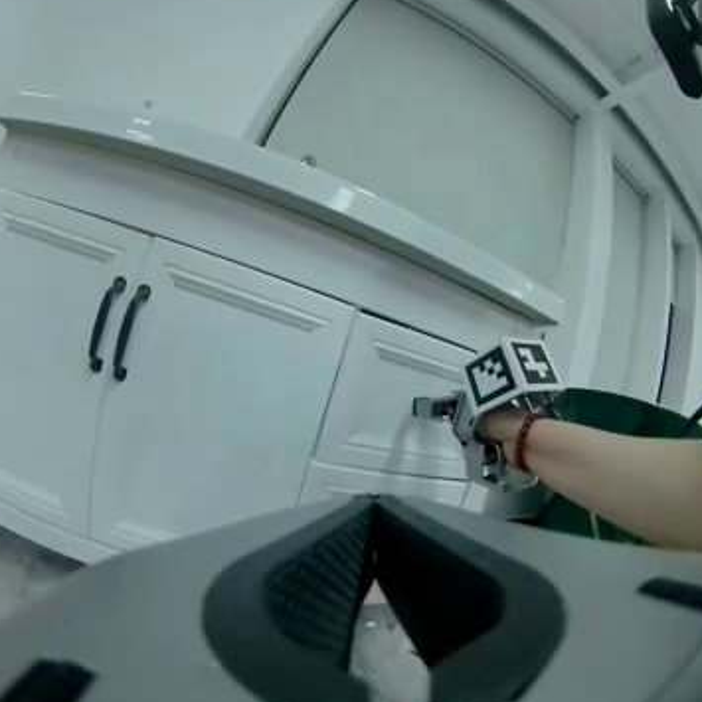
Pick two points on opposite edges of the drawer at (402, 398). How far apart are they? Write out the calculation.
Actual size ≈ 21.9 cm
Edges: (388, 470), (416, 333)
Size in pixels = √((416 − 388)² + (470 − 333)²) = 140 px
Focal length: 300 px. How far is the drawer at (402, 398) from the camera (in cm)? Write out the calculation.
Depth = focal length × actual size / size in pixels = 300 × 21.9 / 140 = 46.9 cm
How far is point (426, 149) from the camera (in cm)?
116.5
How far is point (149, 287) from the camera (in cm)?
31.9
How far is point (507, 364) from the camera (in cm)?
29.0
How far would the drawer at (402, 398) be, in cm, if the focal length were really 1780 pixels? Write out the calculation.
Depth = focal length × actual size / size in pixels = 1780 × 21.9 / 140 = 278.4 cm
